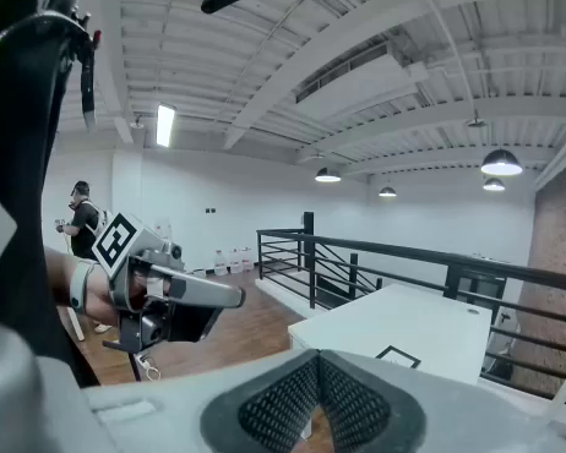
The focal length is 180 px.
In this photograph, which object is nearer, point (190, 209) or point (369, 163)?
point (190, 209)

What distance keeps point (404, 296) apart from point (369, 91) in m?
2.13

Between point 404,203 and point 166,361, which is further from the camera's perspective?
point 404,203

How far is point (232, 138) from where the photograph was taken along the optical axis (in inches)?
136.13

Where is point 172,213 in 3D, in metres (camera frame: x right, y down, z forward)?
(-2.166, -0.294, 3.520)

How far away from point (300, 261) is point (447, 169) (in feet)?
15.62

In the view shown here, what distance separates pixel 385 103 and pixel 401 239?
4.04 metres

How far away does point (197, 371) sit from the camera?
4.023ft

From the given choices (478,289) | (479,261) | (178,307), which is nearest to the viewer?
(178,307)

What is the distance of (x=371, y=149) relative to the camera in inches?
160.55

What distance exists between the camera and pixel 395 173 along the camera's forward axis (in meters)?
5.16

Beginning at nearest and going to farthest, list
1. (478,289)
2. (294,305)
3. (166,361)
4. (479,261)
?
(479,261), (166,361), (294,305), (478,289)

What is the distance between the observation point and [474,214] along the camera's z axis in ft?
10.58

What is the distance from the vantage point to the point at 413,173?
183.94 inches

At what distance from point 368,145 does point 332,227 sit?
8.111 ft

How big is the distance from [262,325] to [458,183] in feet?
18.62

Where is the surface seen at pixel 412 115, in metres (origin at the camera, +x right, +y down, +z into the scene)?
(1.812, -1.756, 2.190)

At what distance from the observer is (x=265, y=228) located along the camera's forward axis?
4424 millimetres

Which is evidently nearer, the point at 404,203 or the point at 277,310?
the point at 277,310

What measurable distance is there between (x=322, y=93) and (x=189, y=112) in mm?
2187

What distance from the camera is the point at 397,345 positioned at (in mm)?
432

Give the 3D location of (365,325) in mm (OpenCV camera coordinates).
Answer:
(301, 367, 578)

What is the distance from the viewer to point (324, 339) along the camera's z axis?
0.52 meters
